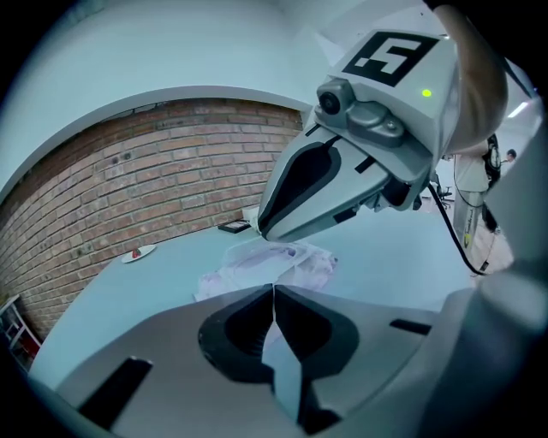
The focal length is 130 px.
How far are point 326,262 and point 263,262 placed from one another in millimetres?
79

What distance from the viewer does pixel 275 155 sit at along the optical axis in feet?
2.427

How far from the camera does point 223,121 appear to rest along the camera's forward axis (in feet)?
1.809

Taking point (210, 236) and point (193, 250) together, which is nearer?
point (193, 250)

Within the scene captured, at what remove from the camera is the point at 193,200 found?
0.559 meters

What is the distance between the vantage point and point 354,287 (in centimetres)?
15.9

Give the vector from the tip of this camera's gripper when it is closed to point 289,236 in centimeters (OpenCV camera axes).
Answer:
(0.7, -4.0, 0.3)

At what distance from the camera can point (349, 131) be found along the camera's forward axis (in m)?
0.090

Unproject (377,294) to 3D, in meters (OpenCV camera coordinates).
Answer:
(0.144, 0.102, 0.134)

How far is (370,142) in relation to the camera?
7.8 centimetres

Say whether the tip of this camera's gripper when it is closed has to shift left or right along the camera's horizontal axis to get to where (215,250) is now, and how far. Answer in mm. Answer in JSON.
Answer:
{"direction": "left", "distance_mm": 178}

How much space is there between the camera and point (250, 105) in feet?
1.965

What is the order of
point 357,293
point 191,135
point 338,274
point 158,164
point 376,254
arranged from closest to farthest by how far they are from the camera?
point 357,293, point 338,274, point 376,254, point 158,164, point 191,135

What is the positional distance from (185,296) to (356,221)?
507 millimetres

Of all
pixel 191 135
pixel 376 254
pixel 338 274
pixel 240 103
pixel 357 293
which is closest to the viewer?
pixel 357 293

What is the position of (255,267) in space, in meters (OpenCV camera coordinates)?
(-0.020, 0.054, 0.143)

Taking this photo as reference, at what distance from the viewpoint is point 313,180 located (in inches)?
5.28

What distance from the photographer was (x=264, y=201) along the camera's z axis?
0.437 feet

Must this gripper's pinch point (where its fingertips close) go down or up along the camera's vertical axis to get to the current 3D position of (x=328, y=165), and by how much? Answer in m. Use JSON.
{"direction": "up", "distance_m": 0.110}

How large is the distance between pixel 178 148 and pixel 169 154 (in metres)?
0.049

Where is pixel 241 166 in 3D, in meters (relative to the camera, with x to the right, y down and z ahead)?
(-0.169, -0.293, 0.649)

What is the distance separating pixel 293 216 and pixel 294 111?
1.010 m

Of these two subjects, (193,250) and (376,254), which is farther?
(193,250)

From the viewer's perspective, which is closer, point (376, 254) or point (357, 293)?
point (357, 293)

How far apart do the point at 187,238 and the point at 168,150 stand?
1.385 feet

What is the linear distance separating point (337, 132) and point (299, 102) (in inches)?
32.84

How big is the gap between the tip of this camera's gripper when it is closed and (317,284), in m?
0.060
